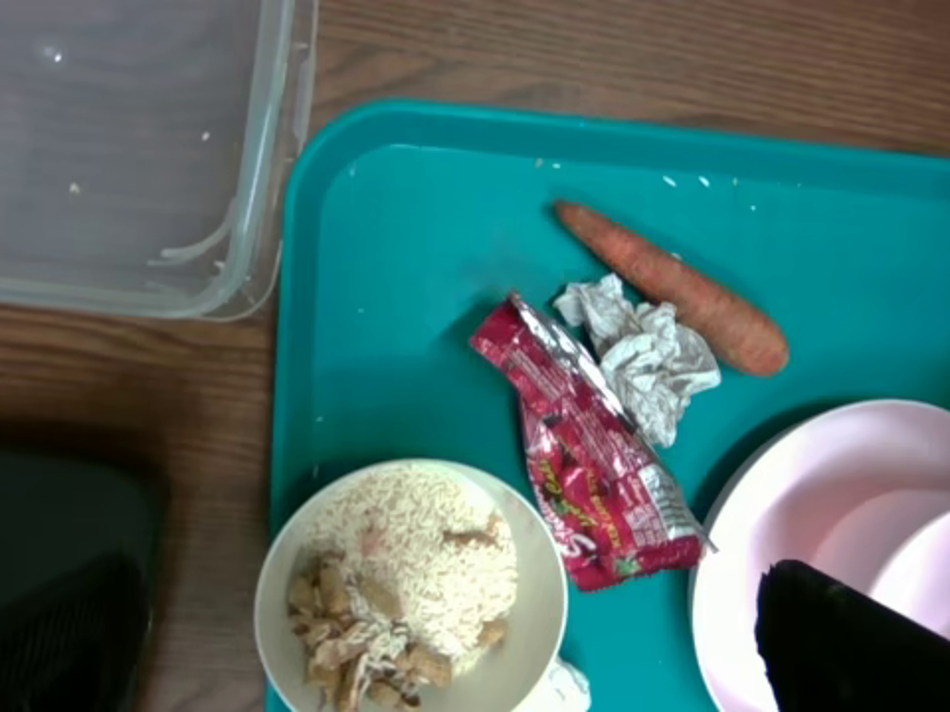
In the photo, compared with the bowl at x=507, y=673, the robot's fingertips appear higher.
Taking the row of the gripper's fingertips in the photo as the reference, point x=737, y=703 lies below it.
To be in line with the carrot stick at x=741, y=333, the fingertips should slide 12.4 cm to the right.
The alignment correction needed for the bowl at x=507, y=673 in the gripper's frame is 2.2 cm to the right and 16.2 cm down.
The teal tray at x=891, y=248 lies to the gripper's right.
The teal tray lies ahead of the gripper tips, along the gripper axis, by 24.1 cm.
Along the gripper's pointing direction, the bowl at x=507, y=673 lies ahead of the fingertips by 11.1 cm.
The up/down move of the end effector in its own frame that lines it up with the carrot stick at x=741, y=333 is 4.0 cm down.
